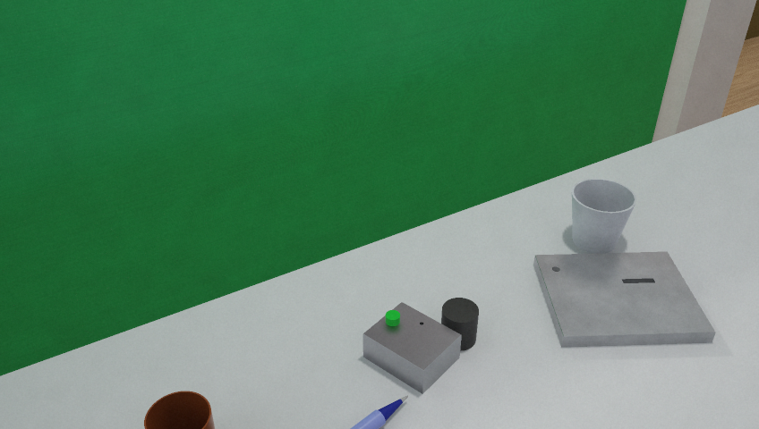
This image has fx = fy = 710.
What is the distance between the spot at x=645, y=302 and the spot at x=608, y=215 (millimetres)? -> 134
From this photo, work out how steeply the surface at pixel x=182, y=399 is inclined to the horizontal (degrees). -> 90
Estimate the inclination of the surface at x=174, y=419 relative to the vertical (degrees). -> 0
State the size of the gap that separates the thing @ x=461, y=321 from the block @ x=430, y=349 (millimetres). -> 4
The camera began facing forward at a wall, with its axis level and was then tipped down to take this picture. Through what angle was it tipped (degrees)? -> 35
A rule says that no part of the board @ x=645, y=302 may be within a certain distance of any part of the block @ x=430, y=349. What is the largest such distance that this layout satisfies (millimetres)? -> 132
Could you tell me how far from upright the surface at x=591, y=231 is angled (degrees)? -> 10
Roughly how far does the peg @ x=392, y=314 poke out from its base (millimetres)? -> 11
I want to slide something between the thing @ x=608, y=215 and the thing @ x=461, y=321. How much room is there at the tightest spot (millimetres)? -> 241
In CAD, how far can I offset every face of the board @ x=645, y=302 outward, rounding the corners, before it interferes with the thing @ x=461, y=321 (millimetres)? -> 106
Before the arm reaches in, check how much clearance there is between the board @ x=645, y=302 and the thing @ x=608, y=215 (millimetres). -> 19
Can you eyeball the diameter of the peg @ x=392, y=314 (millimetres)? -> 18
